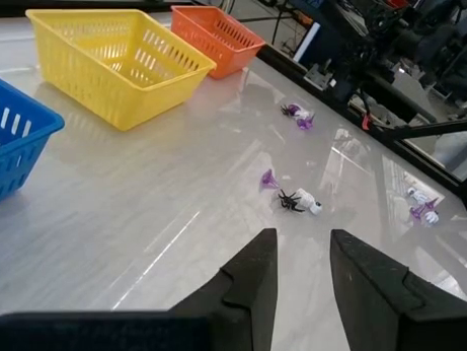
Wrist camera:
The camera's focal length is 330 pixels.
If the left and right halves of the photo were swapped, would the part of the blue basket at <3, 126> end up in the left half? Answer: No.
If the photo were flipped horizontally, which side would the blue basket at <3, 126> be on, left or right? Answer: Right.
